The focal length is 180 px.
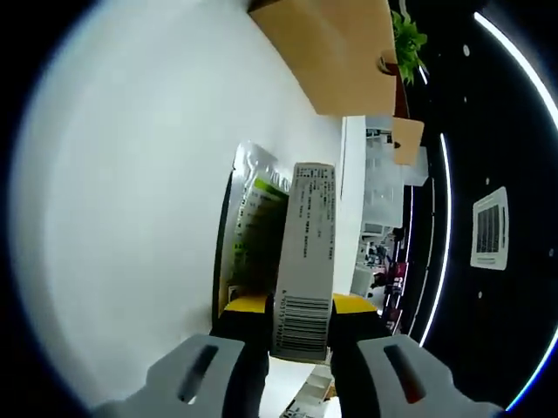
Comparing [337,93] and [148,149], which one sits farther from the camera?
[337,93]

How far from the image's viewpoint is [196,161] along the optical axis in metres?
0.07

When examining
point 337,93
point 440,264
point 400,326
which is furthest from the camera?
point 400,326

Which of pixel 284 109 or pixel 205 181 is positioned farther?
pixel 284 109

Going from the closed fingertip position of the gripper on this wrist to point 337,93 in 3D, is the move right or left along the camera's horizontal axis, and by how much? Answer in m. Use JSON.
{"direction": "right", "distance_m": 0.034}

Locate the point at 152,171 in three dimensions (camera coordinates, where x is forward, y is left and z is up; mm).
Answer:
(55, 54, 16)

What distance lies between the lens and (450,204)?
2.59m

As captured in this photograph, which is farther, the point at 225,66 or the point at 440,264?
the point at 440,264

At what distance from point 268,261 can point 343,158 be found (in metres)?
0.29

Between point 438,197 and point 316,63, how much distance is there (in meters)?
4.59

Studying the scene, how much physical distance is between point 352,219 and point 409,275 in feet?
15.42

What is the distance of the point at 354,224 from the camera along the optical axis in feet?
1.96

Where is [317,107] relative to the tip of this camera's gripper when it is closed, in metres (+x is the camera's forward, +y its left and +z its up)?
(0.052, -0.018, 0.171)

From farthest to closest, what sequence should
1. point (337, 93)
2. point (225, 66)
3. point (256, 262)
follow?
point (337, 93), point (256, 262), point (225, 66)

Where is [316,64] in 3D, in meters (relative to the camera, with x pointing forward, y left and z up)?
(0.116, -0.020, 0.122)

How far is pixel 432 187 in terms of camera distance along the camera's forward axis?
143.03 inches

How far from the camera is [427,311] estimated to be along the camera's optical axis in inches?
100.97

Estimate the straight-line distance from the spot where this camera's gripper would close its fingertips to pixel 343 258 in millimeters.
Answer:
386

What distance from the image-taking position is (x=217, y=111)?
79 mm

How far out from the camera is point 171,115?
0.06m

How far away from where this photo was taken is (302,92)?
0.16 meters

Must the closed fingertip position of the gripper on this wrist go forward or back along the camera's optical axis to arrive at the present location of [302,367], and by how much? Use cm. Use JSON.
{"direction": "forward", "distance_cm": 14.8}

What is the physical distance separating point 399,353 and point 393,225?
1019mm

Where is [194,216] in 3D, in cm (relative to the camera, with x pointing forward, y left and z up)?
(7.7, 4.5, -0.2)

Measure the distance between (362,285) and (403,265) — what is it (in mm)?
1020

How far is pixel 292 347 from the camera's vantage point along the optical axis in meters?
0.07

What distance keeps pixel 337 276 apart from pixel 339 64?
1.403ft
